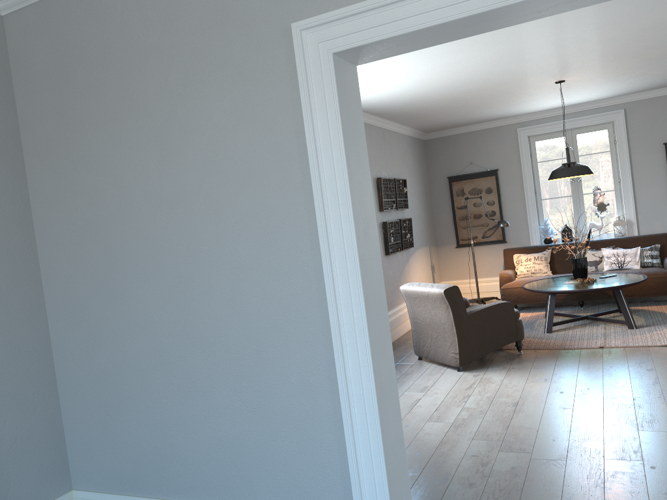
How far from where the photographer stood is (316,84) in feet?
6.78

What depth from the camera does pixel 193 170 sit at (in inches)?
92.6

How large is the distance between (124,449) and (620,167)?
25.2 feet

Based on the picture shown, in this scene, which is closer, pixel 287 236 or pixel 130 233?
pixel 287 236

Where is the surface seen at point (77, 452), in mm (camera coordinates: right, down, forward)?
(-1231, 995, 2780)

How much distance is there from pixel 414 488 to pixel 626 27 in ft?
12.8

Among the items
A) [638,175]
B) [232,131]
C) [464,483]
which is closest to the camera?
[232,131]

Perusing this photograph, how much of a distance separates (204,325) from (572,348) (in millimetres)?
4267

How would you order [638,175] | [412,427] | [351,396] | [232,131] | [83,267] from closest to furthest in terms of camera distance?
1. [351,396]
2. [232,131]
3. [83,267]
4. [412,427]
5. [638,175]

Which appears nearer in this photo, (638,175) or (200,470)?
(200,470)

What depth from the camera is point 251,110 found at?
7.27ft

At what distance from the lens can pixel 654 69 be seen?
6.47m

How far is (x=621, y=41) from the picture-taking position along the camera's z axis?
16.5ft

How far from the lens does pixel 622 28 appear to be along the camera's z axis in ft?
15.2

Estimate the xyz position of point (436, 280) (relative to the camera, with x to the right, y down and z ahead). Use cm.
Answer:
(162, 54, 908)

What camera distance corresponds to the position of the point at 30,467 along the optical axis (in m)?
2.63

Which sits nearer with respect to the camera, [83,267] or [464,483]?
[83,267]

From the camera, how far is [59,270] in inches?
107

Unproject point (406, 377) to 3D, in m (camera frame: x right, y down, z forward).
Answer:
(0.67, 1.21, 5.29)

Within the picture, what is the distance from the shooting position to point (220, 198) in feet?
7.57

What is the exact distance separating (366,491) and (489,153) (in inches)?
295

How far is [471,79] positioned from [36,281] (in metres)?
4.48

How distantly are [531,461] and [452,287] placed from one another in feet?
6.97
